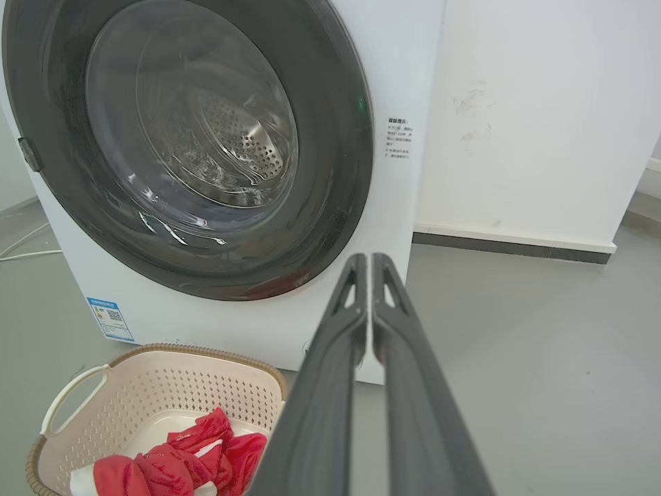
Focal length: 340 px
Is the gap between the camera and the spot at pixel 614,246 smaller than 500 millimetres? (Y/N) N
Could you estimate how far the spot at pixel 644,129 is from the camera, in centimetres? Approx. 82.1 centimetres
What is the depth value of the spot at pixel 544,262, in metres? Approx. 1.046 metres
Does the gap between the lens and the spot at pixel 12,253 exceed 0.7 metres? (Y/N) Y
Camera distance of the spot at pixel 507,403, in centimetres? Approx. 65.0 centimetres
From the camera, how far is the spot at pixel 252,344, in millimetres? Approx. 672 millimetres
